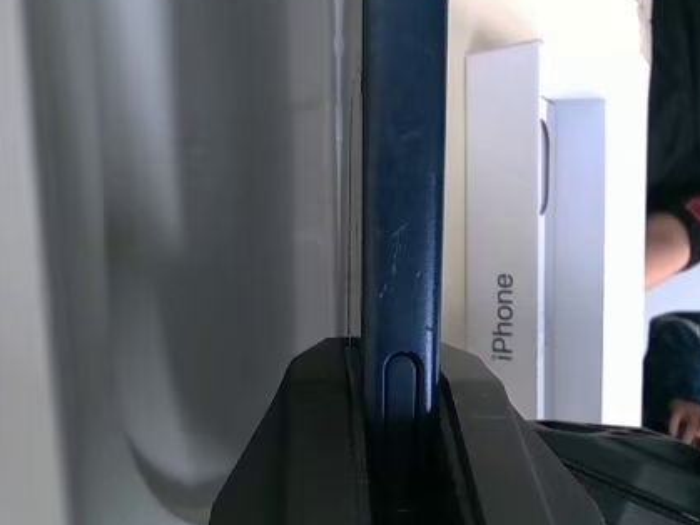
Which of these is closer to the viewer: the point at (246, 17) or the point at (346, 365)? The point at (346, 365) is in front.
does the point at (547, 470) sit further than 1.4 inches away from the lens Yep
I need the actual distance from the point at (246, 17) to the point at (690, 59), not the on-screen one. Around 36.1 inches, point to point.
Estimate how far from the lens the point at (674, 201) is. The depth is 37.6 inches.
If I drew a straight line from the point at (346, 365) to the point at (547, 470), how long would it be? Estimated: 1.1 inches.
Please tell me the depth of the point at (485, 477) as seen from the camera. 2.5 inches from the camera.
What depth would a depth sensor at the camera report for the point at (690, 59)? Somewhere near 34.9 inches.
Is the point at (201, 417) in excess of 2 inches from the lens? Yep
